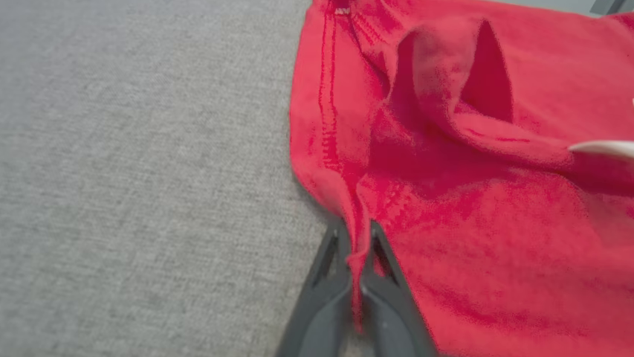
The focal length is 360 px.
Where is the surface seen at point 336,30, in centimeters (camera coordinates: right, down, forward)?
(1.0, -7.6, 19.3)

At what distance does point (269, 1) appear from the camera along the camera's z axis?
0.224 metres

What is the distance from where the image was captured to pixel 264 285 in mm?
101

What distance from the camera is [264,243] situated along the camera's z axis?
0.360ft

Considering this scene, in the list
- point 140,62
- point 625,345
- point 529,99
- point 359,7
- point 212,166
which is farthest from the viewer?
point 359,7

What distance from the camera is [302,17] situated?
8.27 inches

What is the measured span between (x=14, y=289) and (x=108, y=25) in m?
0.144

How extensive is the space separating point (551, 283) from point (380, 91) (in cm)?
10.1

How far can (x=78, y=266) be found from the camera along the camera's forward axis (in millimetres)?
106

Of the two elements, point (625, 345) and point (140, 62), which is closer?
point (625, 345)

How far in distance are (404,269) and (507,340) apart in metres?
0.033

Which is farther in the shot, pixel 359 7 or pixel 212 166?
pixel 359 7

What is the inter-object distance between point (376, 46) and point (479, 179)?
90 mm

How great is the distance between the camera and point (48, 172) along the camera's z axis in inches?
5.06

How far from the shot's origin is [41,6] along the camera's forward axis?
0.215 meters

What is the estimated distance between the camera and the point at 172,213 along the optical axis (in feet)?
0.383

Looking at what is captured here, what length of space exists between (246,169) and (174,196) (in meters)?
0.024

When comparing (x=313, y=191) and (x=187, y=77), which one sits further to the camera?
(x=187, y=77)

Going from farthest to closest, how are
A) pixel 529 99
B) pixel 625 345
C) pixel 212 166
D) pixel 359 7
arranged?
pixel 359 7 → pixel 529 99 → pixel 212 166 → pixel 625 345

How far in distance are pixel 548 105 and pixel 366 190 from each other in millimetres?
96

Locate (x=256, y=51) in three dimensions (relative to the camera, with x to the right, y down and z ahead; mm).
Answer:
(-28, -60, 181)

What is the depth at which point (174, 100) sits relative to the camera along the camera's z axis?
0.154 m

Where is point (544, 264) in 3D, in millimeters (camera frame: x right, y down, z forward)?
(66, 25, 96)
